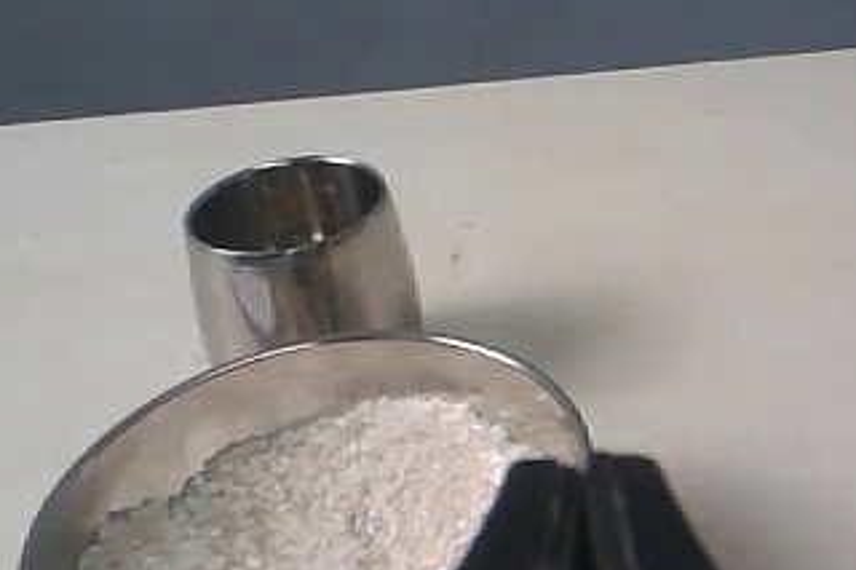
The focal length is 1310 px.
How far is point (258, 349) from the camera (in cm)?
43.0
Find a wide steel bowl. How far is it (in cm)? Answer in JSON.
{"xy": [100, 512], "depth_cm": 34.4}
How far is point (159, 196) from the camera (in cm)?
62.3
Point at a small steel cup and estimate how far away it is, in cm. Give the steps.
Pixel: (295, 258)
Edges: (191, 271), (402, 235)
Span in pixels = √((402 - 191)² + (271 - 235)²) = 214 px
Actual span ≈ 6.8 cm
Depth = focal length · actual span / span in pixels = 1310 · 6.8 / 214 = 41.6 cm
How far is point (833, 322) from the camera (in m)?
0.484
